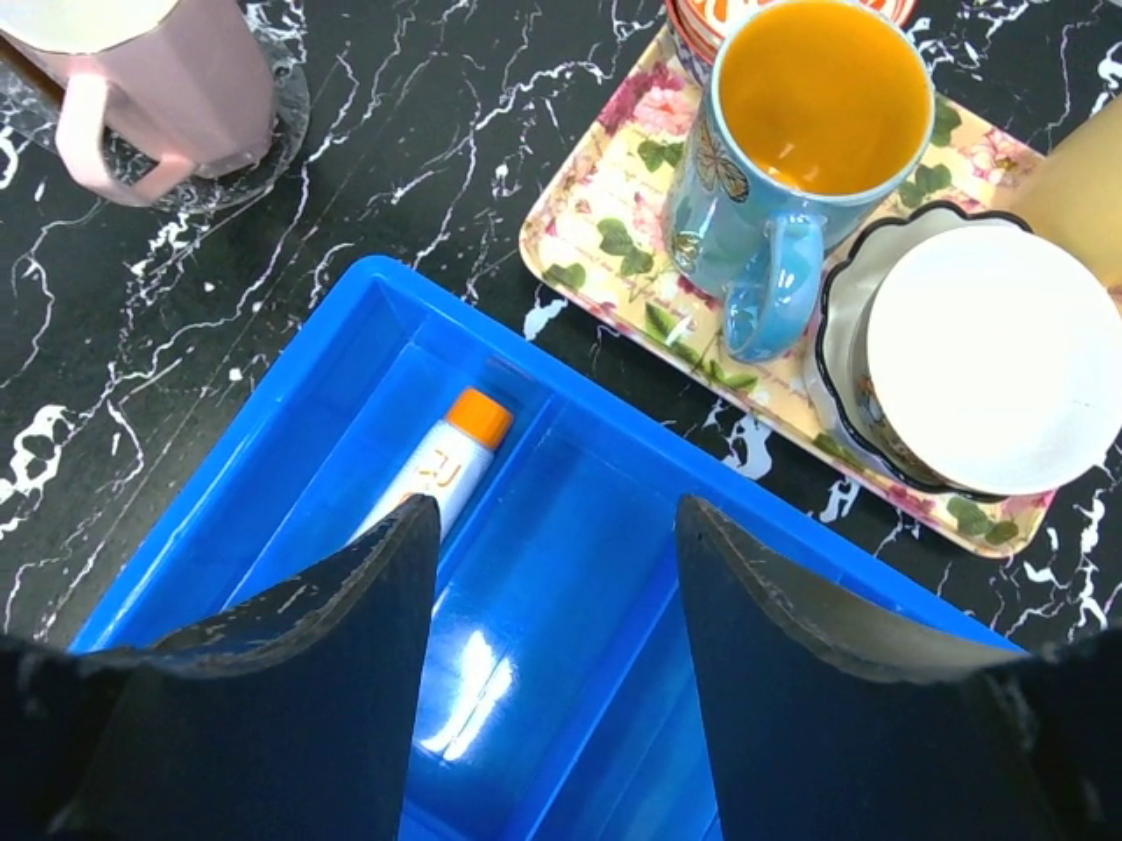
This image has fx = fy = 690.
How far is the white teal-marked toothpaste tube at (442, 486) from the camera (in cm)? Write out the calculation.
Actual size ≈ 3.1 cm
Endpoints: (408, 461), (465, 502)
Size in the image = sqrt((465 - 408)^2 + (502 - 461)^2) = 70 px
Distance from the camera = focal length * actual size / size in the image = 690 * 3.1 / 70 = 30.6 cm
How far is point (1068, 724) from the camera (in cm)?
4.0
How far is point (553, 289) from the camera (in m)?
0.358
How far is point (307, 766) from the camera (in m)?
0.072
